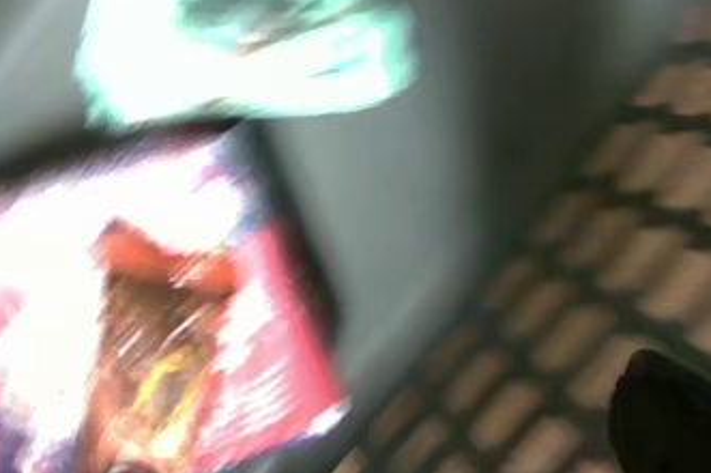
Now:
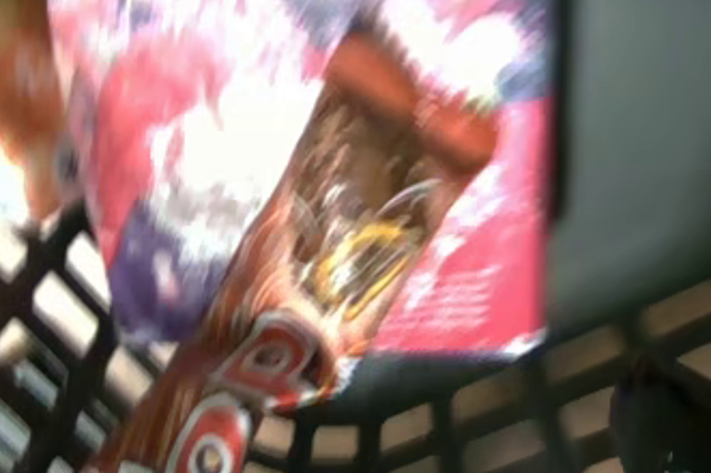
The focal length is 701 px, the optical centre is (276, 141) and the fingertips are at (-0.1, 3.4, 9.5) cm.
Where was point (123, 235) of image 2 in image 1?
out of view
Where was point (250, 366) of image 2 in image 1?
out of view
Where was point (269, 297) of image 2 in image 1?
[109, 453]
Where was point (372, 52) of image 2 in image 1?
[124, 236]
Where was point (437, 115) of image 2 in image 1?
[184, 265]
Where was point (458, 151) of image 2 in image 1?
[210, 286]
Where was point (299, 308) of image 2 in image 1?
[130, 451]
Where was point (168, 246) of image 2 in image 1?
[22, 444]
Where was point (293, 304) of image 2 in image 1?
[126, 450]
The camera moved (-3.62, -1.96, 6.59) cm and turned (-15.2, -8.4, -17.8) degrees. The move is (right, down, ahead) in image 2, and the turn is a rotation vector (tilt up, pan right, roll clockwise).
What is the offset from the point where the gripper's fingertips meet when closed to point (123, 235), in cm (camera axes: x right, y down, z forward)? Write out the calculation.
Match in image 1: out of view, so can't triangulate
Estimated depth: about 20.6 cm
Right of the camera = (x - centre x) * depth / focal length = (123 - 276) * 20.6 / 701 = -4.5 cm
Down from the camera = (y - centre y) * depth / focal length = (235 - 141) * 20.6 / 701 = 2.8 cm
Offset = (right, down, depth) - fingertips = (-4.5, 2.8, 20.6) - (-0.1, 3.4, 9.5) = (-4.4, -0.6, 11.1) cm
Is that point where the fingertips would close? no
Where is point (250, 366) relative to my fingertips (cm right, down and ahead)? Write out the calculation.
Match in image 1: out of view, so can't triangulate
Estimated depth: about 17.0 cm
Right of the camera = (x - centre x) * depth / focal length = (250 - 276) * 17.0 / 701 = -0.6 cm
Down from the camera = (y - centre y) * depth / focal length = (366 - 141) * 17.0 / 701 = 5.5 cm
Offset = (right, down, depth) - fingertips = (-0.6, 5.5, 17.0) - (-0.1, 3.4, 9.5) = (-0.5, 2.1, 7.5) cm
Is that point where the fingertips would close? no
